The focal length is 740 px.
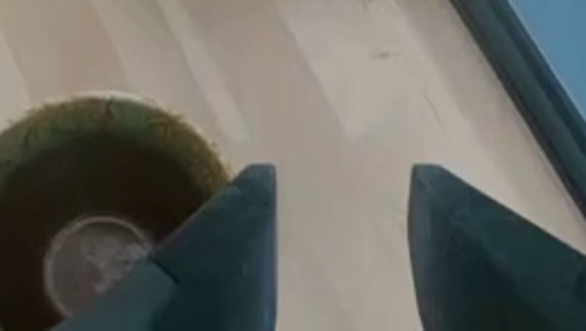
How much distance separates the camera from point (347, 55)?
0.407 metres

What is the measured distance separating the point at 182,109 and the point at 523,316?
320 millimetres

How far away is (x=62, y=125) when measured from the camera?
0.258m

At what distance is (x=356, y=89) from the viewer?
0.403m

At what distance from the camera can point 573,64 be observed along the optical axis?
1.475 meters

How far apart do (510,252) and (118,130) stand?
0.685ft

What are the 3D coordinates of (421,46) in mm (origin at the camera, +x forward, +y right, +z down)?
(419, 74, -69)

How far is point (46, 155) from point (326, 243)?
0.159 metres

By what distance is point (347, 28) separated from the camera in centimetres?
41.1

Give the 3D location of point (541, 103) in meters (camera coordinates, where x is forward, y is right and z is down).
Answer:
(0.413, 0.139, -0.036)

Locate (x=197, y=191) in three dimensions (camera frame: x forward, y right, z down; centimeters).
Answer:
(28.1, -3.7, 0.9)

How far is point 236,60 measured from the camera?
391mm

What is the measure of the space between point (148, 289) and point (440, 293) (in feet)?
0.128

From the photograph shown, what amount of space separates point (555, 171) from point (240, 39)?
0.190 metres

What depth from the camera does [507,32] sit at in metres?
0.416

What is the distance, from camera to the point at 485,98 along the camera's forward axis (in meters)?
0.420

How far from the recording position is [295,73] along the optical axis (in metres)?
0.397
